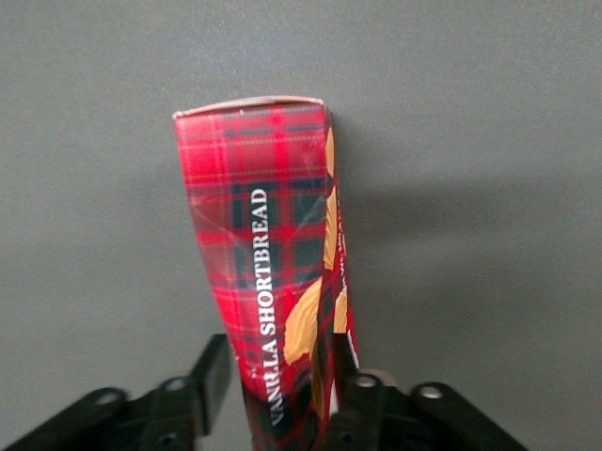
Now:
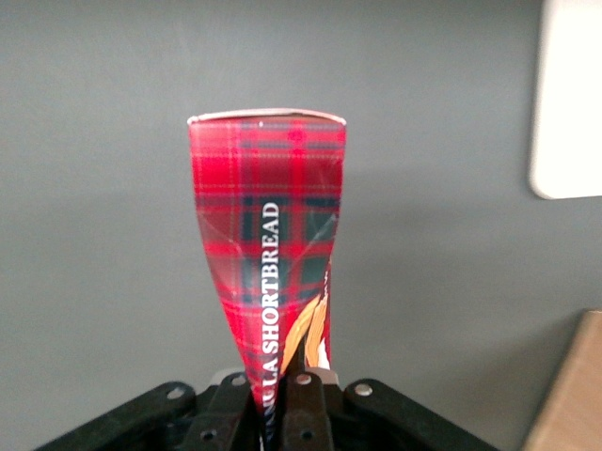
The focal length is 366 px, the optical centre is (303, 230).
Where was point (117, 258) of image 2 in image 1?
[29, 303]
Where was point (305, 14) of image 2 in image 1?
out of view
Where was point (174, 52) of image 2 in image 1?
out of view
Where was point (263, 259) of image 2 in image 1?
moved
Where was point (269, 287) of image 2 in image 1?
moved
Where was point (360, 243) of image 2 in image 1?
[576, 243]
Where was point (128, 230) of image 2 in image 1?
[42, 242]
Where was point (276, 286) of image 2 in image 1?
moved
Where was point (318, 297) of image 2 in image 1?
moved
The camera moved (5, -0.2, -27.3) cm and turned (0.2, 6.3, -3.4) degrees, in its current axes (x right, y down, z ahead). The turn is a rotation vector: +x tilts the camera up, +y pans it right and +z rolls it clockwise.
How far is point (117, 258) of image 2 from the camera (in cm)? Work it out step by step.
Same point in image 1: (29, 303)
Lens distortion: small
Without the rotation = (29, 303) rotated by (-0.2, -6.3, 3.4) degrees = (-44, 292)
Shift in x = -44 - 117 = -161 px
Pixels from centre = -44 - 303 = -347 px
Depth = (focal length * move right - pixels from centre * move ahead) / shift = (366 * 5 - (-347) * (-27.3)) / (-161) = (1830 - 9473.1) / (-161) = -7643.1 / (-161) = 47.5 cm
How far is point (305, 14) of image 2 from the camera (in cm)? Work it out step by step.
Same point in image 1: out of view, so can't triangulate
Depth ≈ 41.8 cm
